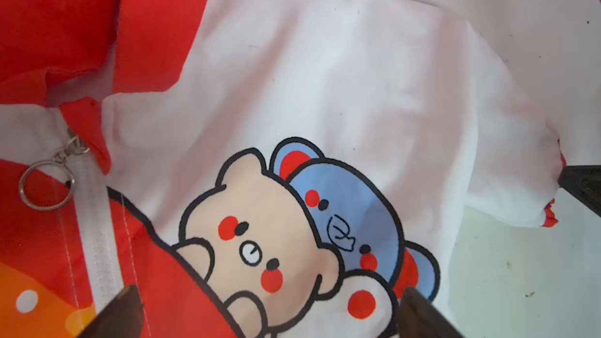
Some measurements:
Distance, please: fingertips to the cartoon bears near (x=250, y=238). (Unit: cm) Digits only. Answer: 8.5
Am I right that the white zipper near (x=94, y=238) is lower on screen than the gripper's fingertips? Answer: no
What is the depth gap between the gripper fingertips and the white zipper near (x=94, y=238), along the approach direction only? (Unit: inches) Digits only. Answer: 1.9
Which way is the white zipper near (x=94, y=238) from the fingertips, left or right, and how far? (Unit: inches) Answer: 3.1 to the left
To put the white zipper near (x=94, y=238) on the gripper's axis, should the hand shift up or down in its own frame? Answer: down
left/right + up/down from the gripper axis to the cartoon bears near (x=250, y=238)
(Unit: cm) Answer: 0.7 to the left and 4.7 down
